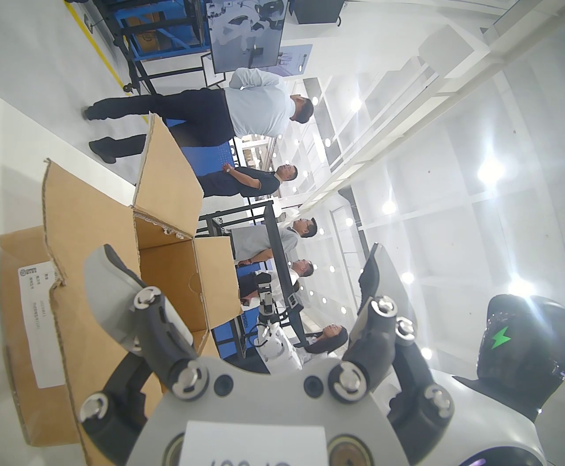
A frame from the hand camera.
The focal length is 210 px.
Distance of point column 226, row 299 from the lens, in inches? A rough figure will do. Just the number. 18
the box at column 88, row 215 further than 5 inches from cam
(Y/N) Y
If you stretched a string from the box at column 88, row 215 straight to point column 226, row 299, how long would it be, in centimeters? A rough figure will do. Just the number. 33
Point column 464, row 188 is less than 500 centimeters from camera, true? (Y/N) Y
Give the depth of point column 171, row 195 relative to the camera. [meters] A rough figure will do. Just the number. 0.35
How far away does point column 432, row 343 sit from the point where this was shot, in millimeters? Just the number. 4078
